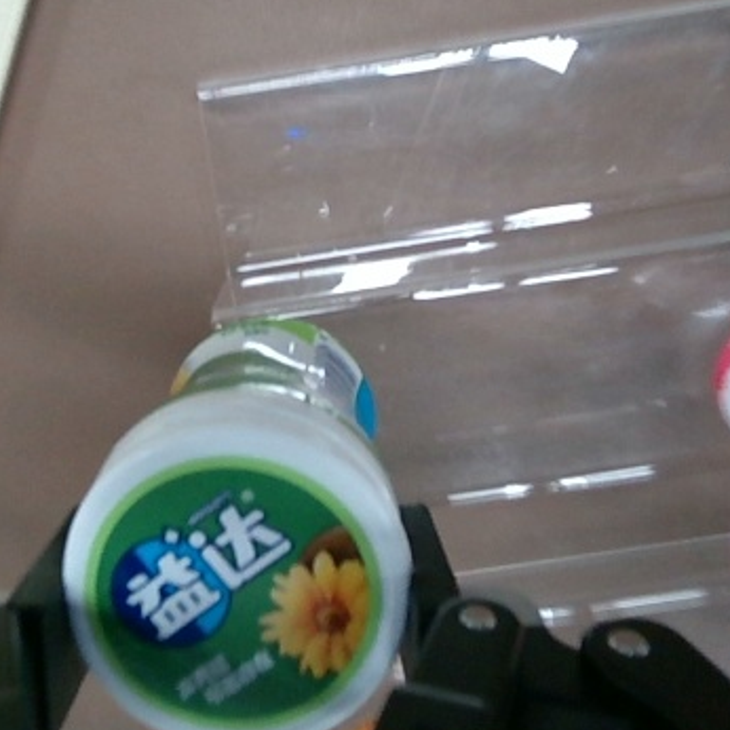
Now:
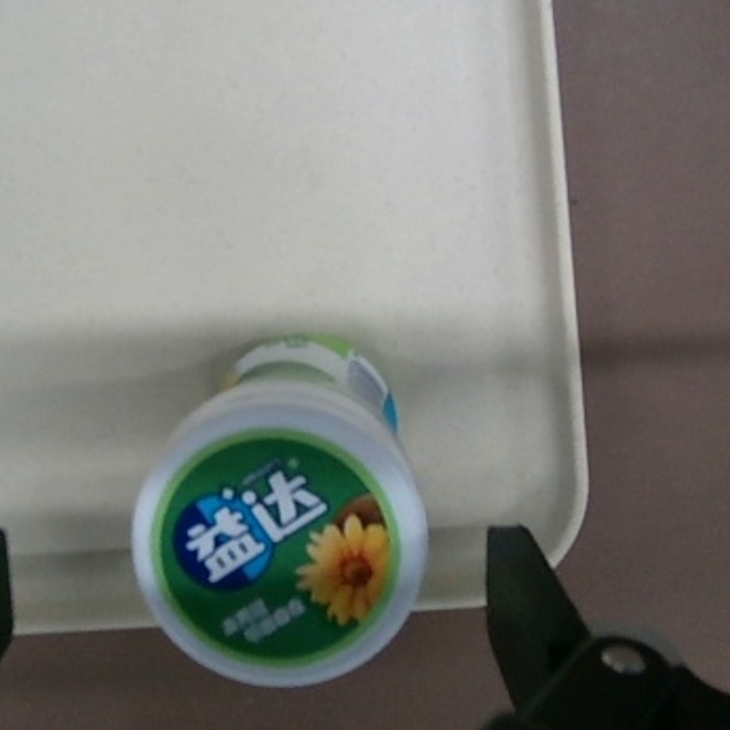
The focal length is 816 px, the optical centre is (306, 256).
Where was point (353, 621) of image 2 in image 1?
moved
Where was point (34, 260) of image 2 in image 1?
out of view
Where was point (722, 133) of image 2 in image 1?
[107, 151]
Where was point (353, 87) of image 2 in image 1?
out of view
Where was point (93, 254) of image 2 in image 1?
out of view
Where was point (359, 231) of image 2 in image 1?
out of view
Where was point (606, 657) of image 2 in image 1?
on the gripper
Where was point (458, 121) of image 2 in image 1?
out of view
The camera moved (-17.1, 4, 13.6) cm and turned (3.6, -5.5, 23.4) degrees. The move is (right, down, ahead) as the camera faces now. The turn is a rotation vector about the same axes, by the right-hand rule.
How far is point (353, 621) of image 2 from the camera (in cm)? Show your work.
Match in image 1: it moved, so can't triangulate
Estimated depth ≈ 14.9 cm
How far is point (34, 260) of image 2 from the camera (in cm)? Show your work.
Match in image 1: out of view, so can't triangulate
Estimated depth ≈ 23.1 cm
